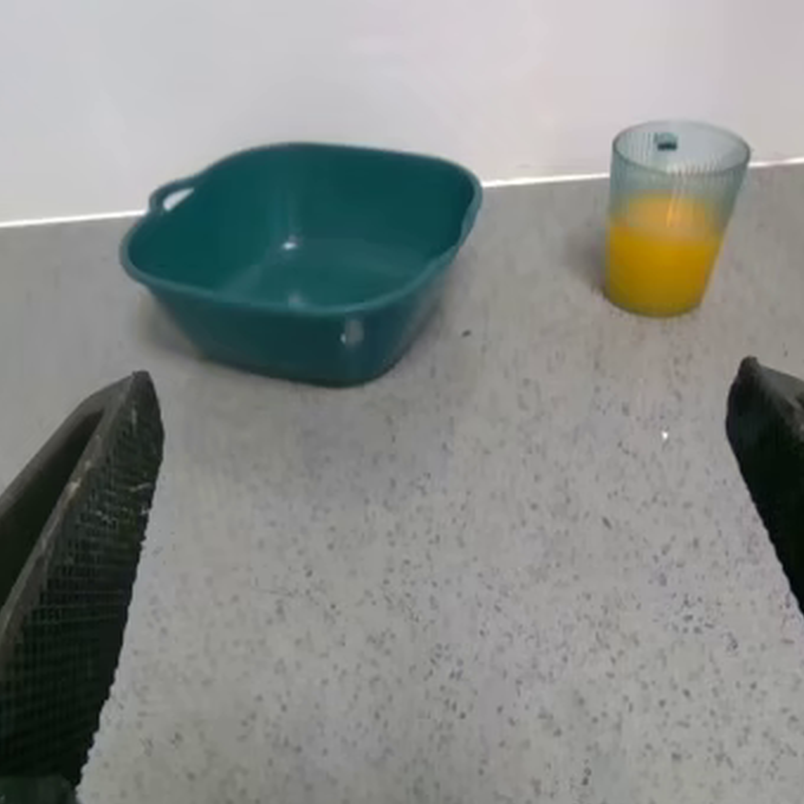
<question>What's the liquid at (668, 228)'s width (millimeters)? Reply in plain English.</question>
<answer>Edge to edge, the liquid at (668, 228) spans 68 mm.</answer>
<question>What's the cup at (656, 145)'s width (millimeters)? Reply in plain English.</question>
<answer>Edge to edge, the cup at (656, 145) spans 71 mm.</answer>
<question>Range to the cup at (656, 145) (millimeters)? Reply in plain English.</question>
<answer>Seen from the camera, the cup at (656, 145) lies at a depth of 512 mm.</answer>
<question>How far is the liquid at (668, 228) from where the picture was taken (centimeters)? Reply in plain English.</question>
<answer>The estimated depth of the liquid at (668, 228) from the camera is 48.0 cm.</answer>
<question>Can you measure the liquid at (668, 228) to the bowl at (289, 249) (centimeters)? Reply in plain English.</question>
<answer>A string stretched from the liquid at (668, 228) to the bowl at (289, 249) would measure 28.1 cm.</answer>
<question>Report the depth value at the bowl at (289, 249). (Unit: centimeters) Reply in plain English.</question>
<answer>The bowl at (289, 249) lies at roughly 60.1 cm from the camera.</answer>
